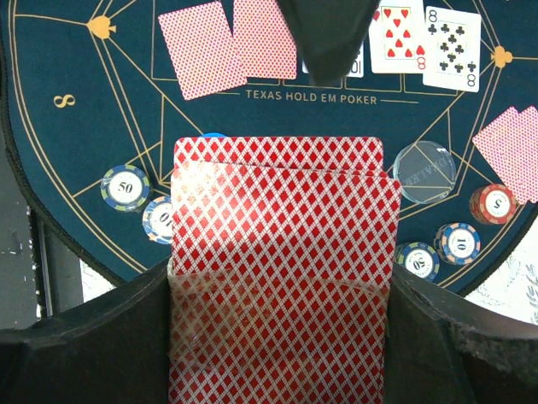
- In the direction the gripper is pointing, how far off is the red-backed card at [195, 26]?
A: 28.3 cm
B: 51.8 cm
- A
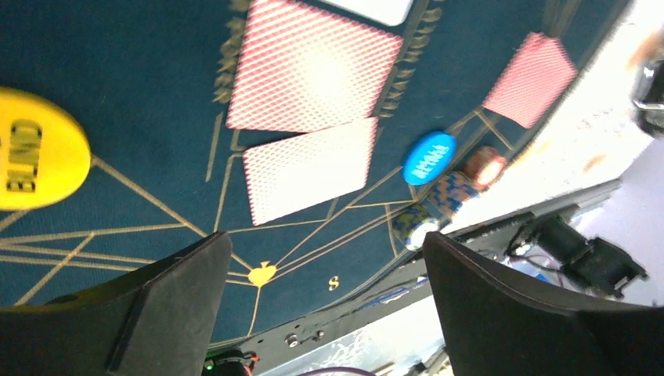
- In the direction the gripper is pointing, how far off is the red-backed card at [316, 58]?
A: 4.0 cm
B: 2.0 cm
C: 16.5 cm
D: 8.1 cm
- D
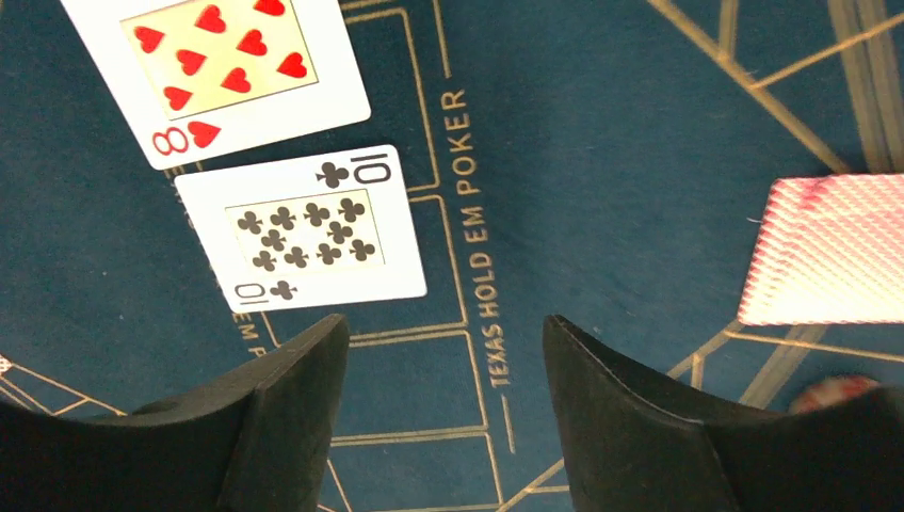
- In the direction the gripper is pointing, how far off is the red-backed card at [839, 287]?
A: 2.5 cm
B: 1.2 cm
- A
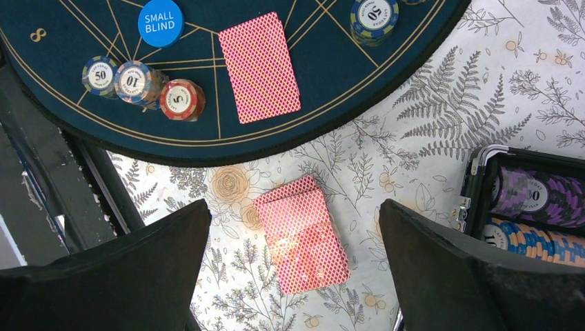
- In the direction the gripper is pointing, how far off is the red-backed card at [252, 41]?
A: 20.2 cm
B: 9.7 cm
C: 14.0 cm
D: 29.3 cm
- A
